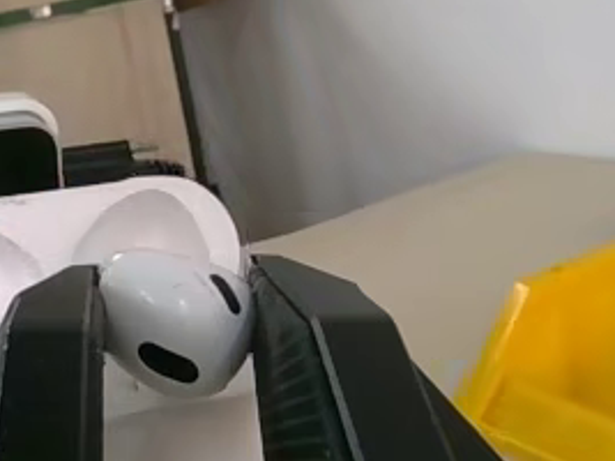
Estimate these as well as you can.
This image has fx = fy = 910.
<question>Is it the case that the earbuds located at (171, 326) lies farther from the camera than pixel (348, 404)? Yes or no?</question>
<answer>Yes.</answer>
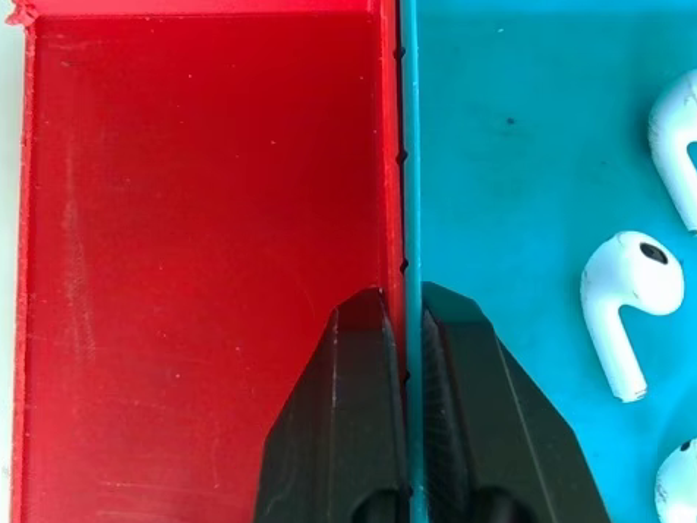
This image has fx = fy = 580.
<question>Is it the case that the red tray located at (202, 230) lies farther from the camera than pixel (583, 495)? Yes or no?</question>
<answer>Yes.</answer>
